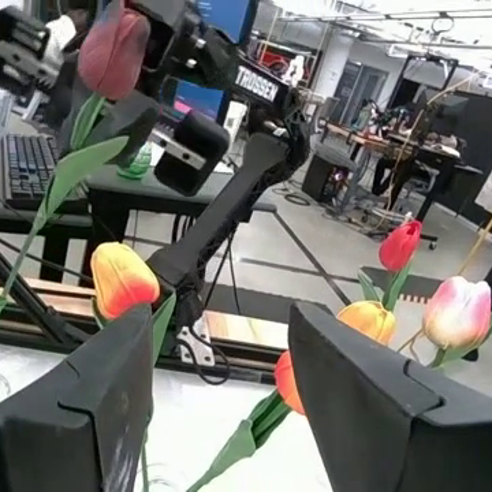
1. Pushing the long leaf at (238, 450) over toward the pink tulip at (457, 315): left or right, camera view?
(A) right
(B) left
(A)
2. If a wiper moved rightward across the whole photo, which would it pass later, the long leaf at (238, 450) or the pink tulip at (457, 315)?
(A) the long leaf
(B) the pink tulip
(B)
